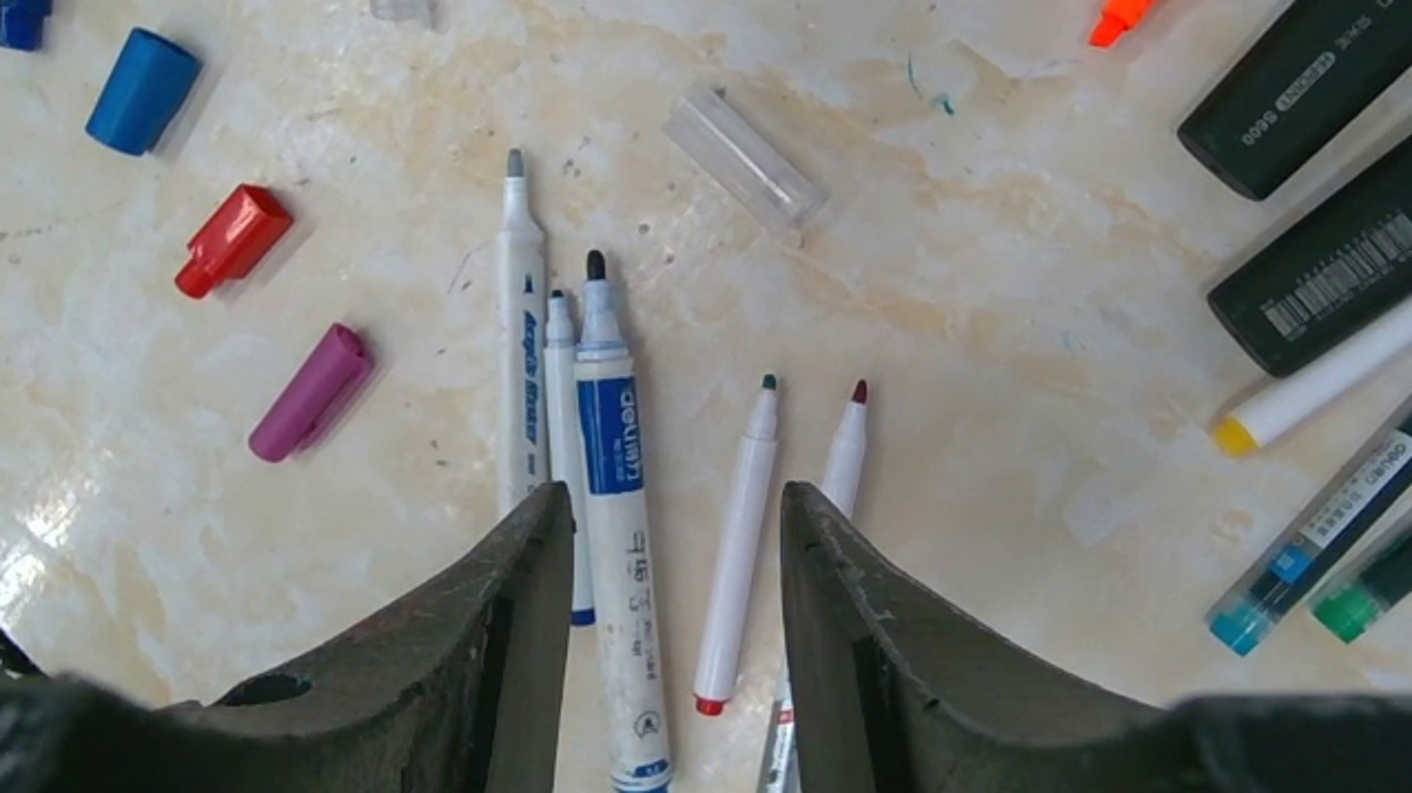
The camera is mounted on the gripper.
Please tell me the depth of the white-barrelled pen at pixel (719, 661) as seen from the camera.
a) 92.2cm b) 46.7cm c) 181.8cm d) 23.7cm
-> d
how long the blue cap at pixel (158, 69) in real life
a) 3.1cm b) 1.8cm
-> a
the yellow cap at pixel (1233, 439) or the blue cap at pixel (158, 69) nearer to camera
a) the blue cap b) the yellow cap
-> b
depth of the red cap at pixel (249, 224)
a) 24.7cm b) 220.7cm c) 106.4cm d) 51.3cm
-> a
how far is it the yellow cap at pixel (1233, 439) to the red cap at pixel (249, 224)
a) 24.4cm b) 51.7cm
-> a
